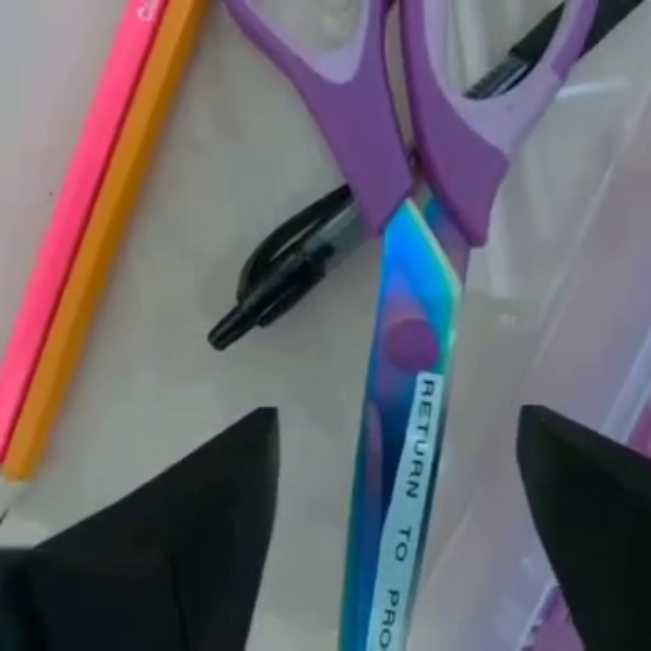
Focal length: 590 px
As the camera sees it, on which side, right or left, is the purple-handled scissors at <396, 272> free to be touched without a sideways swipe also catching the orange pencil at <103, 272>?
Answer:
right
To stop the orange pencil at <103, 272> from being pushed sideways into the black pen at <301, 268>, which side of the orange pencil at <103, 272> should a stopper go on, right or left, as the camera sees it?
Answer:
right
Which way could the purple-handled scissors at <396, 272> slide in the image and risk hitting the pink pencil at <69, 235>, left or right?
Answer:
left
